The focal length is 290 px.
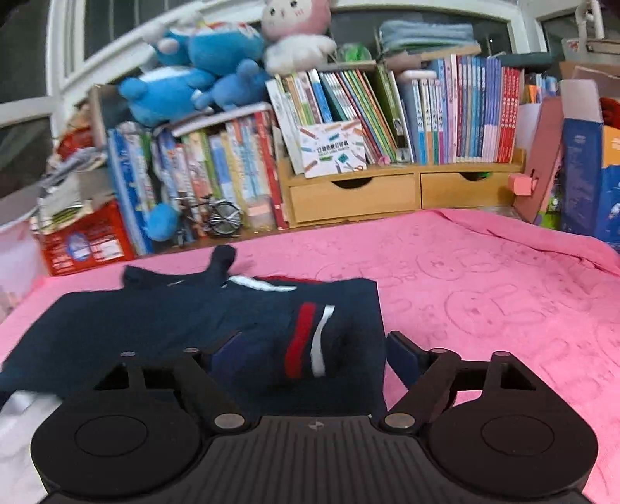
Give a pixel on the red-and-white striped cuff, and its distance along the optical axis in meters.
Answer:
(308, 339), 0.199 meters

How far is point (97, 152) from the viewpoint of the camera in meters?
0.444

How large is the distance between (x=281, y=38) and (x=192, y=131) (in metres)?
0.263

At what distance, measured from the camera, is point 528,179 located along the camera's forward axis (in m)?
0.362

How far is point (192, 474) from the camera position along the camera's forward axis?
1.53 inches

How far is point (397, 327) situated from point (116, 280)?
47.9 centimetres

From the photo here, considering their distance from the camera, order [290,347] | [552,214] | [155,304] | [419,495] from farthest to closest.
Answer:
[552,214]
[155,304]
[290,347]
[419,495]

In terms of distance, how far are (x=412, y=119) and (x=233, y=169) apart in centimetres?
35.0

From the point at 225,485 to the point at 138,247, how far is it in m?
0.626

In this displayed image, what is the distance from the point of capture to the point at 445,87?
16.23 inches

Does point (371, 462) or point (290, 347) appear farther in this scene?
point (290, 347)

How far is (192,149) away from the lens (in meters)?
0.496

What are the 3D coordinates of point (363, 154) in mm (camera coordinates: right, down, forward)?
(82, -197, 473)

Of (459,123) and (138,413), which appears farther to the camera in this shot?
(459,123)

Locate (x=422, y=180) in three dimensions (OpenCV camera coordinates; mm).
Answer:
(185, -152, 468)

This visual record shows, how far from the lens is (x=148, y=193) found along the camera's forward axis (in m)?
0.504

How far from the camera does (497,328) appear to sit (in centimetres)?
21.3

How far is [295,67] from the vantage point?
0.451 meters
